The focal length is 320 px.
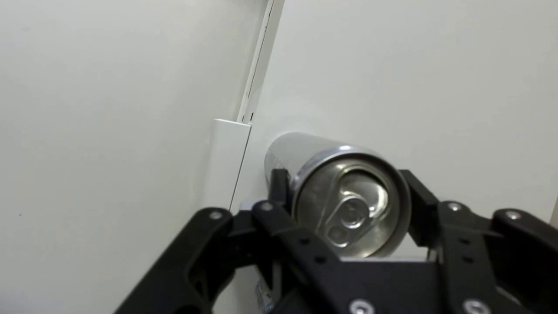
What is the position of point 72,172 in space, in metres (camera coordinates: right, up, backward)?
(-0.354, -0.023, -0.542)

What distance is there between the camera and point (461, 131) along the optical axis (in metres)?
0.313

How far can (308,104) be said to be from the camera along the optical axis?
290 millimetres

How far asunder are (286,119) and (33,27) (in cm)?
48.8

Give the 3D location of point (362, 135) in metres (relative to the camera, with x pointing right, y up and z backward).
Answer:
(0.076, 0.021, -0.300)

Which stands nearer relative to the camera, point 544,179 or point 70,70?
point 544,179

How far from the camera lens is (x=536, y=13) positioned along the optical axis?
0.305 metres

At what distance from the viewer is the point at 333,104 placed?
0.961 ft

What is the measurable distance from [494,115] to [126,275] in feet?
2.005

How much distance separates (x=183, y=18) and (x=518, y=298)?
1.929 ft

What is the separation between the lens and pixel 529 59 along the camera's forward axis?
31.1cm

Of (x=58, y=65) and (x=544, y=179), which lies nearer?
(x=544, y=179)

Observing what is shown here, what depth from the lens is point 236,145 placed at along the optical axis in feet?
0.934

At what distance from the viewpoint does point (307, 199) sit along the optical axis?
0.154 metres

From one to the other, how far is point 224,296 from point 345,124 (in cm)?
47.2

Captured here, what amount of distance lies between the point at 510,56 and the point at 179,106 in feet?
1.567

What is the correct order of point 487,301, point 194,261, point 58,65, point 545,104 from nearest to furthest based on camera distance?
1. point 487,301
2. point 194,261
3. point 545,104
4. point 58,65

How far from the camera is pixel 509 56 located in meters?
0.308

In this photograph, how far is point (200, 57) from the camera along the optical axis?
1.860 feet

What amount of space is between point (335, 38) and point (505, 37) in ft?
0.546

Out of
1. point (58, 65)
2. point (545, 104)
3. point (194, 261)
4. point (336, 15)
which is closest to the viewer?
point (194, 261)

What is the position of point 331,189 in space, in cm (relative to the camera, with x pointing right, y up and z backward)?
(2.4, -1.5, -15.4)

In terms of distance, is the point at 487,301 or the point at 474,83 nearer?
the point at 487,301
